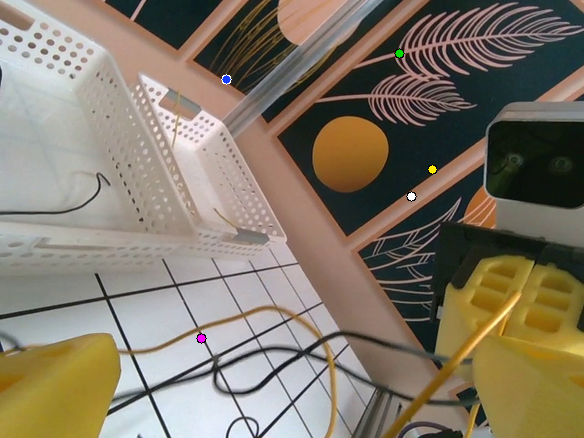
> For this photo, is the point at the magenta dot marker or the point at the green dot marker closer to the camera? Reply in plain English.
the point at the magenta dot marker
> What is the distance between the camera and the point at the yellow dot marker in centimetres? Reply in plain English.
It's 76.3 centimetres away.
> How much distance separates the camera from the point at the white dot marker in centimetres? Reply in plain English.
I'd estimate 77.9 centimetres.
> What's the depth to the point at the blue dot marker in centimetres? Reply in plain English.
About 81.1 centimetres.
